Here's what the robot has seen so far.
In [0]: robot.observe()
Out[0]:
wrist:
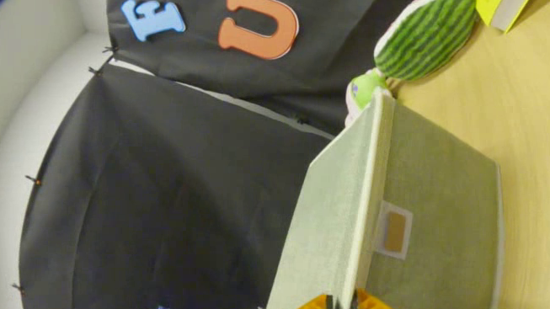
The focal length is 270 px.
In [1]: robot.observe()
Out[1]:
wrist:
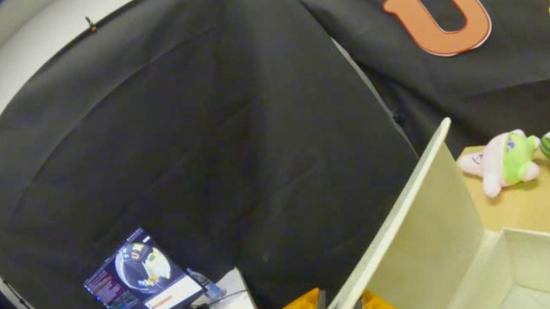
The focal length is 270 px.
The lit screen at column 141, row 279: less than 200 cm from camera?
yes
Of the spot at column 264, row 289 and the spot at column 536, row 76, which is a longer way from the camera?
spot at column 264, row 289
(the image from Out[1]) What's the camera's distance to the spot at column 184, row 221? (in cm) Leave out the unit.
97.2
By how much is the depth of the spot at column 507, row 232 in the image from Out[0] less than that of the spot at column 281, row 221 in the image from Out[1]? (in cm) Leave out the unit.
83.9
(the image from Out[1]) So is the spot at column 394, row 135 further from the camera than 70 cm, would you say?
yes
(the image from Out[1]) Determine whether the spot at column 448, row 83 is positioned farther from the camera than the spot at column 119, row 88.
no
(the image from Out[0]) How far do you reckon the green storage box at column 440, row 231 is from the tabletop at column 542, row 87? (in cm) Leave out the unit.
26.9
